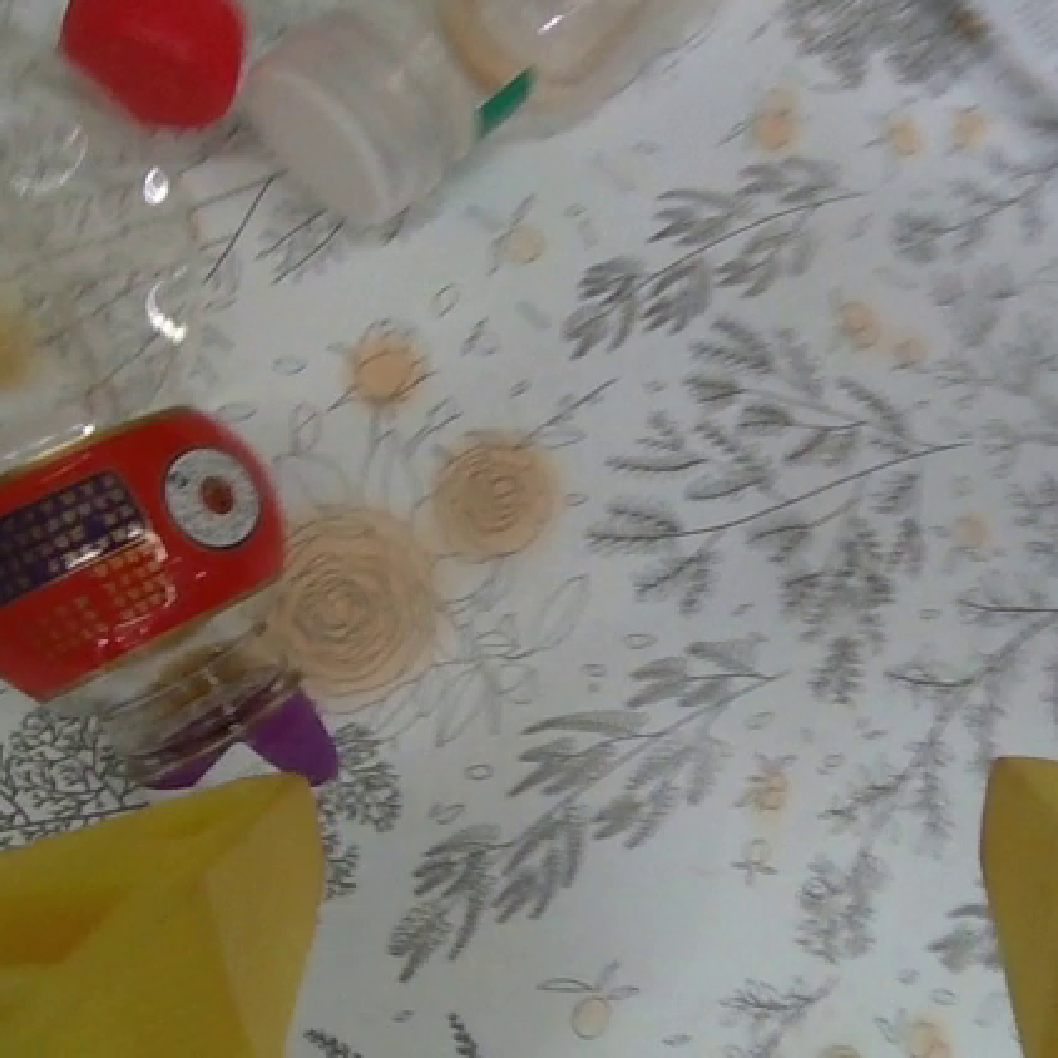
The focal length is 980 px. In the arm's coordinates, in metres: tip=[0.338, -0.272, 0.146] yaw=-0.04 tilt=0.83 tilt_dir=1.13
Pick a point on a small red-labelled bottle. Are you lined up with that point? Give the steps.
Small red-labelled bottle: at (94, 557)
Where the gripper would land, going straight down: (409, 785)
Gap right in the picture ≈ -0.058 m
Gap up in the picture ≈ 0.035 m
Picture right, in the arm's axes = (cos(yaw), sin(yaw)) = (cos(-0.04), sin(-0.04)) = (0.999, -0.040)
Picture up, in the arm's axes = (-sin(yaw), cos(yaw)) = (0.040, 0.999)
Move = gap right * picture right + gap up * picture up = -0.058 * (0.999, -0.040) + 0.035 * (0.040, 0.999) = (-0.057, 0.037) m
Goal = tip + move = (0.338, -0.272) + (-0.057, 0.037) = (0.281, -0.235) m
Distance to move = sqrt((-0.057)^2 + 0.037^2) = 0.068 m
Lined up (within 0.02 m)? 0.068 >= 0.02, so no
